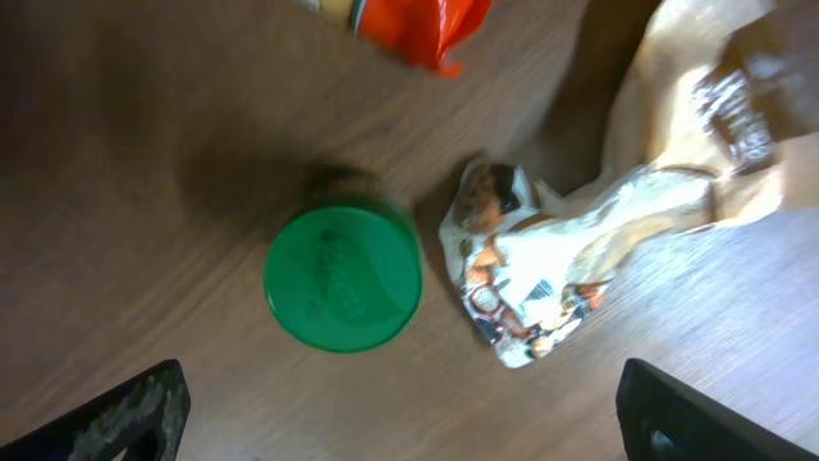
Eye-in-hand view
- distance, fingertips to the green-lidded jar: 8.0 cm
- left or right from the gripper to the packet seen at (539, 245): Right
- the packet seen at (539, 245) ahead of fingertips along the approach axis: 12.1 cm
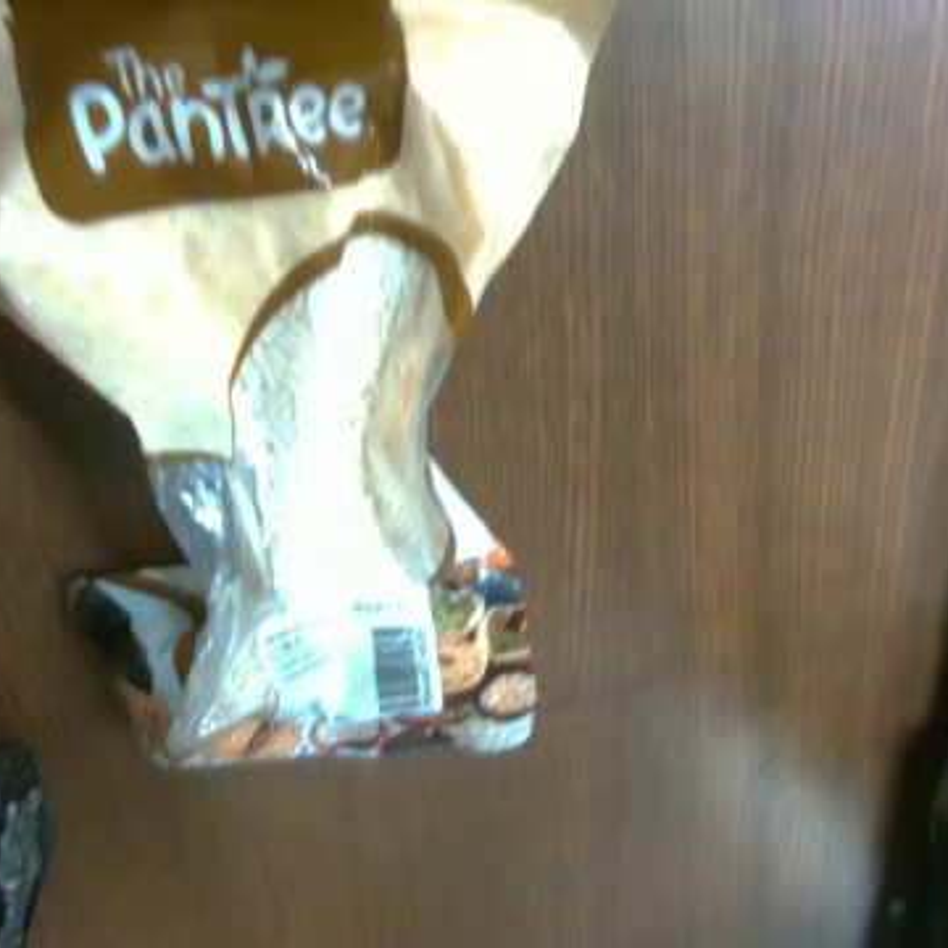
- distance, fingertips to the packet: 11.9 cm
